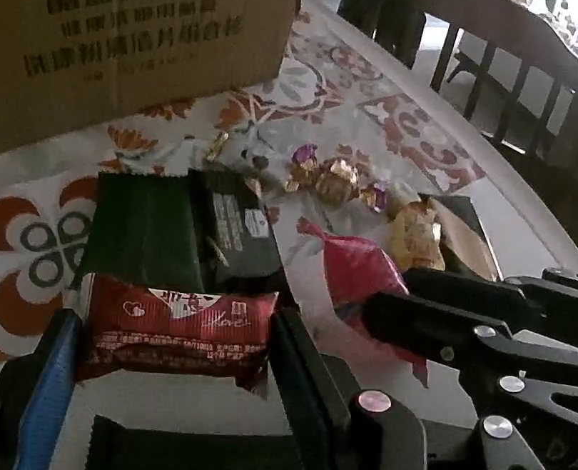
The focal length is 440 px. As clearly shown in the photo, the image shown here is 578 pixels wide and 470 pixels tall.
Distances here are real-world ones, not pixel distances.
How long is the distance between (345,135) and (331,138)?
13mm

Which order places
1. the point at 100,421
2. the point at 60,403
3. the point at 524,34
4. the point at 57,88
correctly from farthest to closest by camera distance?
the point at 524,34 > the point at 57,88 > the point at 100,421 > the point at 60,403

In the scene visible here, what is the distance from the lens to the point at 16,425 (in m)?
0.066

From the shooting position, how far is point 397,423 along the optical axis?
3.16 inches

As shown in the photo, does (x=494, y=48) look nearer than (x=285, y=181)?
No

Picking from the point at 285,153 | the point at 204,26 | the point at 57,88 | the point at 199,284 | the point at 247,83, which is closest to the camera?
the point at 199,284

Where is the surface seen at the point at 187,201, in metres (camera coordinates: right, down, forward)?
(-0.049, -0.016, 0.207)

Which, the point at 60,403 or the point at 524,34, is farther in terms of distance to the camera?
the point at 524,34

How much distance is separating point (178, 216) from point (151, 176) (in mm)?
35

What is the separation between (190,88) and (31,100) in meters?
0.106

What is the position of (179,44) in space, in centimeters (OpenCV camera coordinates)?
(-6.0, -11.1, 23.3)

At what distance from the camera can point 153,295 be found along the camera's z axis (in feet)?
0.376

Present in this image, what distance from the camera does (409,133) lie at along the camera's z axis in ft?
1.043

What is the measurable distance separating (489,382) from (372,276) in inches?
2.53

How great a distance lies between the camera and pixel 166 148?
0.245m

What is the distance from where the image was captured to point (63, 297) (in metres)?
0.174

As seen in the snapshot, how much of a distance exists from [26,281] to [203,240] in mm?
85

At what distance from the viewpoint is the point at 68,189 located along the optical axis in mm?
210

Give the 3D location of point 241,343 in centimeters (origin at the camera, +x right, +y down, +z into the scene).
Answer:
(-1.2, 2.9, 11.6)

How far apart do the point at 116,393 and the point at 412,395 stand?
13.2 centimetres

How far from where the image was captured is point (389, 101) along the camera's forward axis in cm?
33.9

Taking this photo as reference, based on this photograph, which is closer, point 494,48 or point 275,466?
point 275,466

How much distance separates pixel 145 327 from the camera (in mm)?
110
